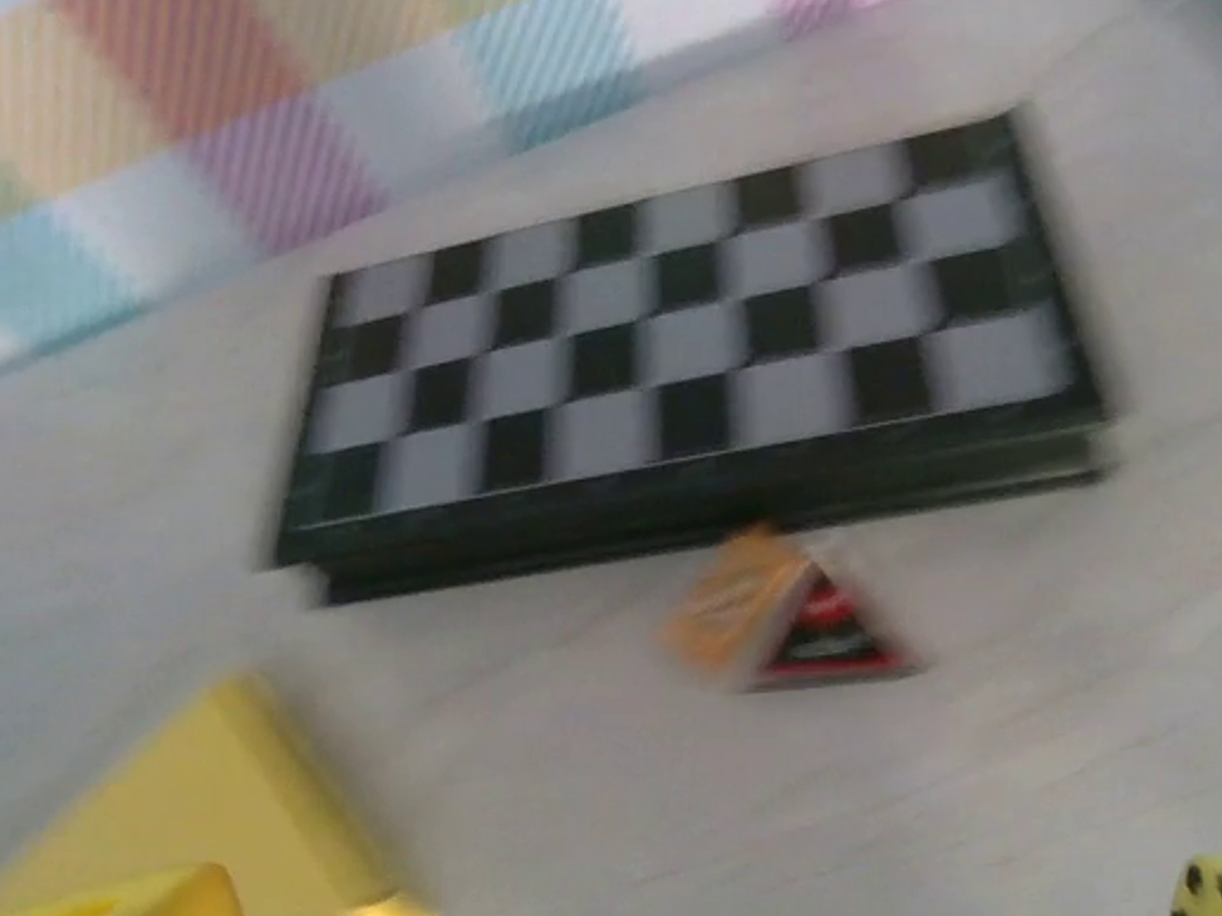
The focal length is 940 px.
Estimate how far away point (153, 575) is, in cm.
47.6
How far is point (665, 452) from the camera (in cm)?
37.9
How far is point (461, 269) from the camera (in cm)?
46.7
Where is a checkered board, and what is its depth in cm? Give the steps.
Position in the image: (691, 354)
Endpoints: (294, 459), (1062, 285)
Apparent size = sqrt((1062 - 294)^2 + (459 - 285)^2) = 787 px
Real size: about 34.3 cm
Distance = focal length * real size / apparent size = 940 * 34.3 / 787 = 41.0 cm
